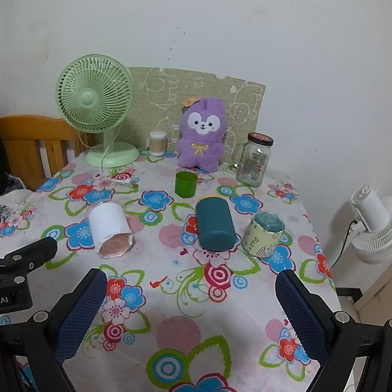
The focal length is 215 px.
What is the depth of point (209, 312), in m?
0.283
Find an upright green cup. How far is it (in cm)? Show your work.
Location: (186, 184)
Endpoints: (174, 184), (197, 185)
Size in the image = √((197 - 174)² + (185 - 184)²) = 23 px
Real size ≈ 5.1 cm
Distance = focal length · real size / size in the image = 215 · 5.1 / 23 = 47.7 cm
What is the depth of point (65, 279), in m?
0.287
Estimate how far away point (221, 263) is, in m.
0.358
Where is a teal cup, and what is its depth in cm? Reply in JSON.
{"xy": [215, 227], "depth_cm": 35.8}
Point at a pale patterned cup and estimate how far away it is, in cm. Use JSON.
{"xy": [263, 235], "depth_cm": 34.5}
